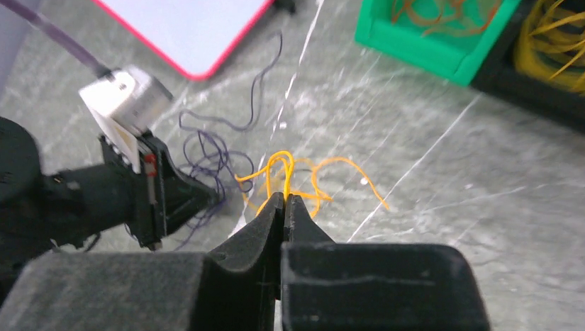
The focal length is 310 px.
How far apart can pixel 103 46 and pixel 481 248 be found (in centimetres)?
56.4

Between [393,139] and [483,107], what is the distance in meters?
0.090

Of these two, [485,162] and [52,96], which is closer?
[485,162]

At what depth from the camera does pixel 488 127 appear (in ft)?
0.949

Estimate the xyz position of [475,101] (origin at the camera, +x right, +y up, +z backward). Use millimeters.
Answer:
(180, 63, -297)

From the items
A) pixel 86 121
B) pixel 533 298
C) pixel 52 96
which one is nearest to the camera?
pixel 533 298

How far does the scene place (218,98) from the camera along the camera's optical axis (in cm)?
39.1

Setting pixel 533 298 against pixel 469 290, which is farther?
pixel 533 298

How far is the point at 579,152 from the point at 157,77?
0.483 meters

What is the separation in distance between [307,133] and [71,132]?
36.4 cm

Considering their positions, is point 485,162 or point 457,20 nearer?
point 485,162

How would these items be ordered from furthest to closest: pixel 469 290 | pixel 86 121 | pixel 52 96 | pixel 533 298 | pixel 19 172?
pixel 52 96, pixel 86 121, pixel 533 298, pixel 19 172, pixel 469 290

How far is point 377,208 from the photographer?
309 mm

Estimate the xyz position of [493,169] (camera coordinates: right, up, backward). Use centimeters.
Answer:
(18.8, -0.4, -28.2)

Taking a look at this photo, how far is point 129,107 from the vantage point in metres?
0.219

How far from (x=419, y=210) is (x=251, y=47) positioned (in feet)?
0.908

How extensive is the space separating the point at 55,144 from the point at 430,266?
0.574 meters

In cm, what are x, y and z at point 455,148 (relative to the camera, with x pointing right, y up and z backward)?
(15.9, 1.7, -29.5)

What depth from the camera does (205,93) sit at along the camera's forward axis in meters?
0.398

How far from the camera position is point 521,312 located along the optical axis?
257 mm

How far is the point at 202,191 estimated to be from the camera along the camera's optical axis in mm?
327

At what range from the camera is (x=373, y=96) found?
1.081 ft

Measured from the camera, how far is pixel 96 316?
0.030m
